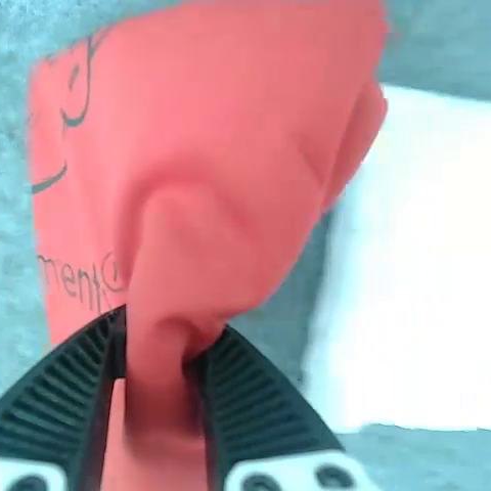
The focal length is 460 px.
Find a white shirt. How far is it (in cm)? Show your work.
Position in the image: (428, 256)
Opposite edges: (405, 89), (405, 427)
Apparent size = 427 − 89 = 338 px
Physical size ≈ 18.0 cm
Distance = focal length × physical size ÷ apparent size = 460 × 18.0 ÷ 338 = 24.5 cm
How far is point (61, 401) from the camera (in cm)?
9.3
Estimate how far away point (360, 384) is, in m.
0.250
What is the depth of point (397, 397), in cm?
25.2
